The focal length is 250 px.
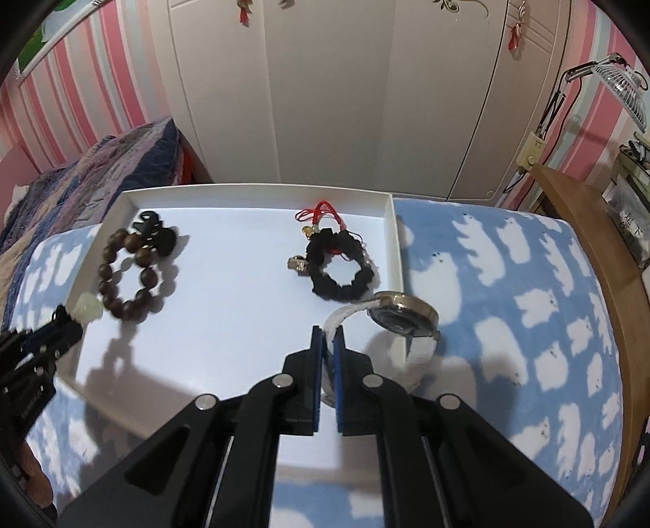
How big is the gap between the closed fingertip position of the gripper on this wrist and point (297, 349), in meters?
0.070

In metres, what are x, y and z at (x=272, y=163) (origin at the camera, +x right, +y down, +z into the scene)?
(-0.223, -0.433, 0.968)

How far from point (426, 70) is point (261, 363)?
0.970 metres

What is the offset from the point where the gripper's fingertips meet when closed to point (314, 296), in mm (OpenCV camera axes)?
(-10, -11, 83)

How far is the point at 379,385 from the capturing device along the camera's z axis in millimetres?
76

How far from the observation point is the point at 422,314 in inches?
5.02

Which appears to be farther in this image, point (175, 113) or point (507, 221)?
point (175, 113)

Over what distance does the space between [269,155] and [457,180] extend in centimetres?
87.7

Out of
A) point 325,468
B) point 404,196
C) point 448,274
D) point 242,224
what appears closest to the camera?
point 325,468

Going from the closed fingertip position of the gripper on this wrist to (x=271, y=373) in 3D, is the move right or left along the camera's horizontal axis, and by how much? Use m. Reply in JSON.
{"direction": "left", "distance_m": 0.042}

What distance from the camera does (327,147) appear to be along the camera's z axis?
921mm

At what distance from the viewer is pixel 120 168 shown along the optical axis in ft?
2.282

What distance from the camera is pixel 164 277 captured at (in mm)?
216

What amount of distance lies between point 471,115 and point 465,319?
968 mm

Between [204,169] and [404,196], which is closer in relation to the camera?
[204,169]

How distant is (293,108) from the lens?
76.6cm

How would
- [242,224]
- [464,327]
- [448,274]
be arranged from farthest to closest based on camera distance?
1. [242,224]
2. [448,274]
3. [464,327]

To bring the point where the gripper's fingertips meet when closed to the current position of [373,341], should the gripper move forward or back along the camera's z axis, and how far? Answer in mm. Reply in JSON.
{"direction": "forward", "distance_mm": 64}

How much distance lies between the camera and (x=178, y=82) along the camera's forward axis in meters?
0.597

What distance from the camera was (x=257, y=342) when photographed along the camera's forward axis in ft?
0.625

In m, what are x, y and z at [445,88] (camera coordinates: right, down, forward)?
(0.439, -0.657, 0.668)

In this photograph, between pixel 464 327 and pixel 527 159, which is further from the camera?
pixel 527 159

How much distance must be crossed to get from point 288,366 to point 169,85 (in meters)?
1.026

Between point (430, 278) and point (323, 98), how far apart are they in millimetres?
805

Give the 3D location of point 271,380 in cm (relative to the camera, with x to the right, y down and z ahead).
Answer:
(-1.9, 3.9, 7.9)

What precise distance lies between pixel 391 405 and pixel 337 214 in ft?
0.713

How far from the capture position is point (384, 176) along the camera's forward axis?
3.462 feet
